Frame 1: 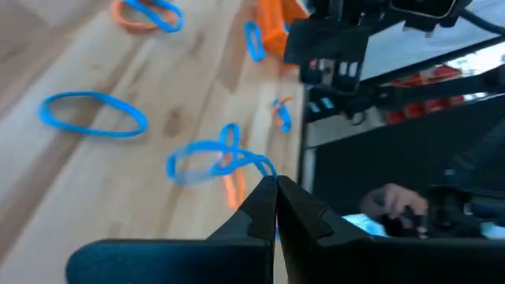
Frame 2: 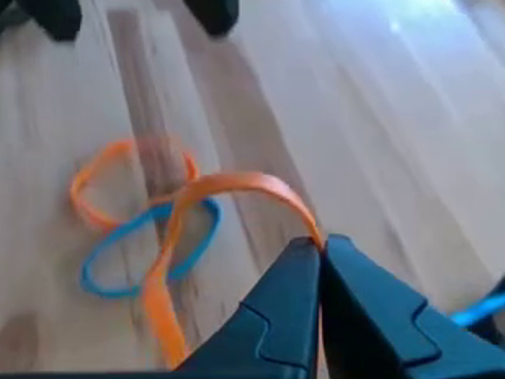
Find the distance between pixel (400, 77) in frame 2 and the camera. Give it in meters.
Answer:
It's about 0.383 meters away.
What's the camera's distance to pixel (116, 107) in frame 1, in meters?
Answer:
Maybe 0.221 meters.
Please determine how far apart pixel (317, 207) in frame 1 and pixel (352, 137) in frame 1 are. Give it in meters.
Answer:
It's about 2.399 meters.
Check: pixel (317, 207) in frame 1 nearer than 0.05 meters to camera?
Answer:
Nope.
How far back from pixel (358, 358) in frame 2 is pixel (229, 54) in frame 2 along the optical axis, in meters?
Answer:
Approximately 0.282 meters.
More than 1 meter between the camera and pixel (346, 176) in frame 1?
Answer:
Yep.
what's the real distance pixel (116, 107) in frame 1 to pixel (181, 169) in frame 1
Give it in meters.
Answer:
It's about 0.084 meters.
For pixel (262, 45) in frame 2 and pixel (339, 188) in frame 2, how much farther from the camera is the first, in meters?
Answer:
0.061 meters more distance.
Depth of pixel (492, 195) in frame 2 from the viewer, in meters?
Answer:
About 0.333 meters from the camera.
